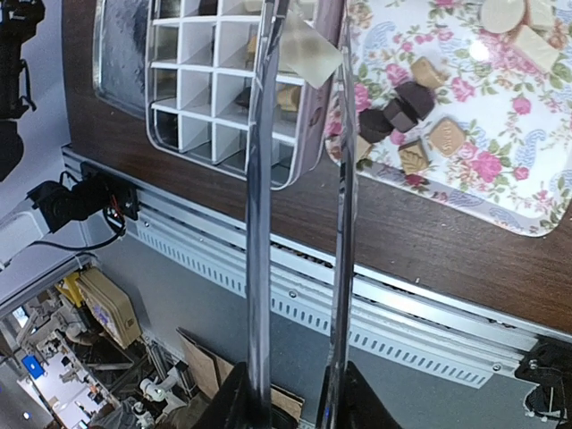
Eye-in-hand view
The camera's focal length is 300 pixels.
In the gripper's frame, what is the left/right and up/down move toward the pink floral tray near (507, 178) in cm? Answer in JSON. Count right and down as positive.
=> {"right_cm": 17.3, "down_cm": -3.1}
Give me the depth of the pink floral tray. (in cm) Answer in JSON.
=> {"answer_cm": 20.1}
